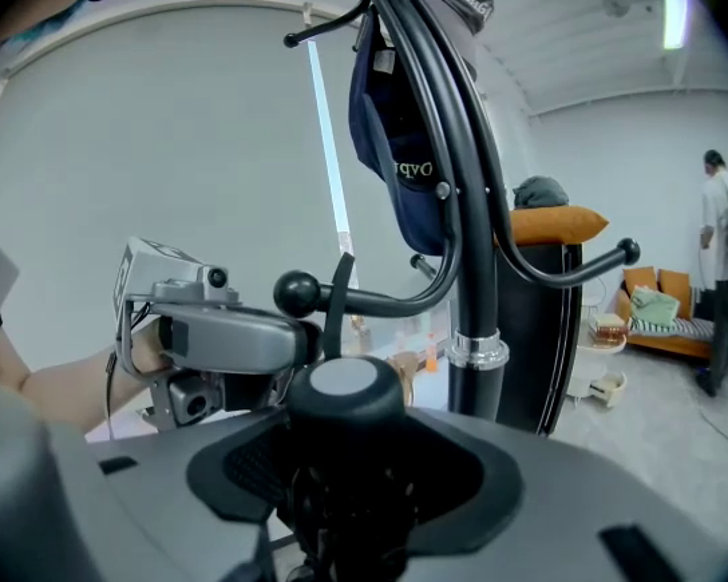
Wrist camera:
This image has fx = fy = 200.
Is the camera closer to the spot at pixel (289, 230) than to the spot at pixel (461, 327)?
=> No
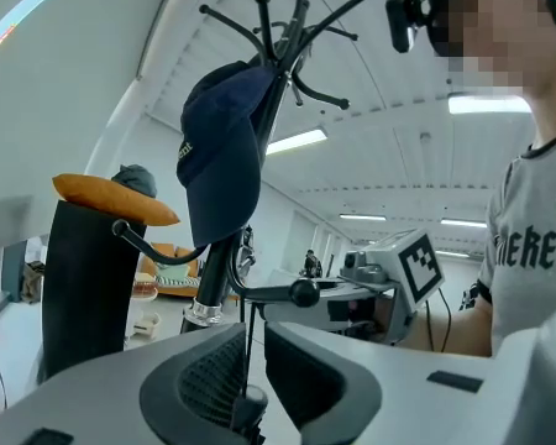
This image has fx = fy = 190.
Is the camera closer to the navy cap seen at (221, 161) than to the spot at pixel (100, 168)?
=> Yes
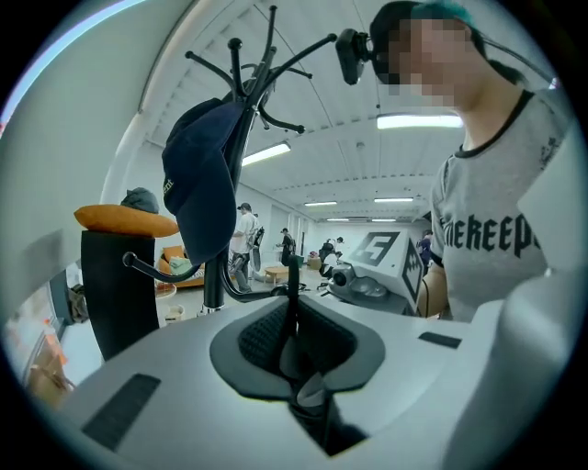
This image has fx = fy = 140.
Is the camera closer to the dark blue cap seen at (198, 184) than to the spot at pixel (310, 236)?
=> Yes
